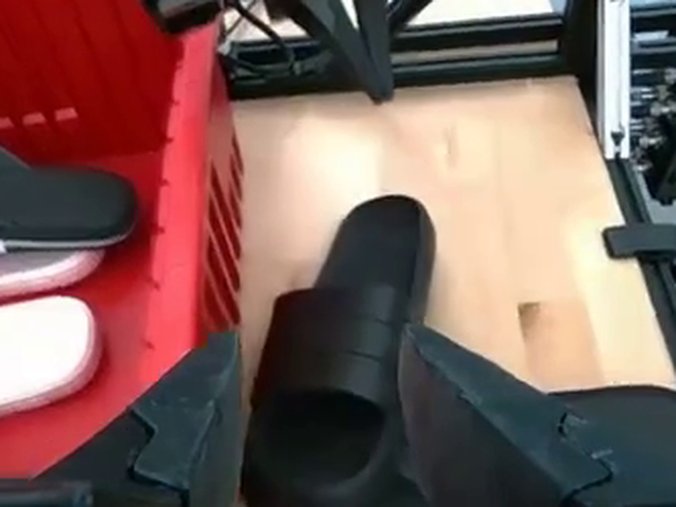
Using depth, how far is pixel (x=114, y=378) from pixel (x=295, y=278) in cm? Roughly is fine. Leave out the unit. 16
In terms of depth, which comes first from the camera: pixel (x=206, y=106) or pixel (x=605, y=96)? pixel (x=206, y=106)
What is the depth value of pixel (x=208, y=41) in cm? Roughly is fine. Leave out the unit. 40
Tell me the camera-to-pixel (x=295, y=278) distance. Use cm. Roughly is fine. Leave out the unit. 53
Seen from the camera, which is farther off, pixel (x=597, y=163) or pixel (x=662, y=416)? pixel (x=597, y=163)
